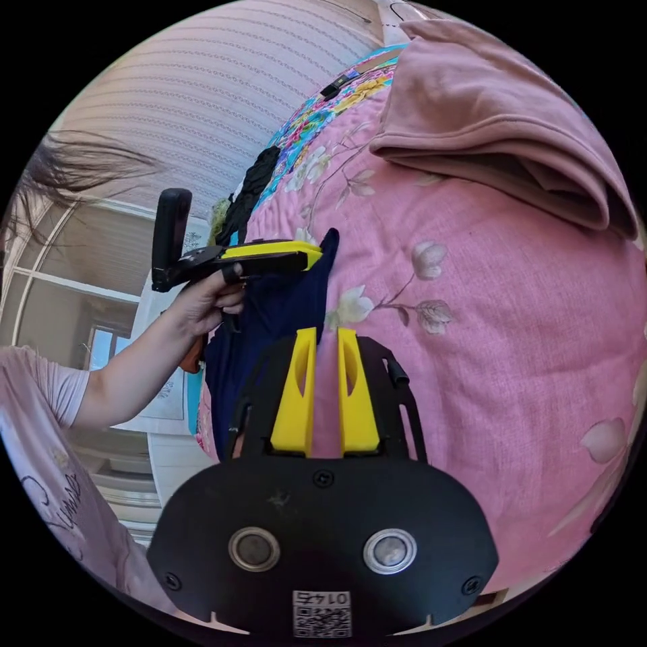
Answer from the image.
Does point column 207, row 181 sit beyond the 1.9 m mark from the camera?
Nope
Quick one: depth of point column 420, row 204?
0.122 m or so.
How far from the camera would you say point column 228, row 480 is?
The camera is 0.041 m from point column 228, row 480.
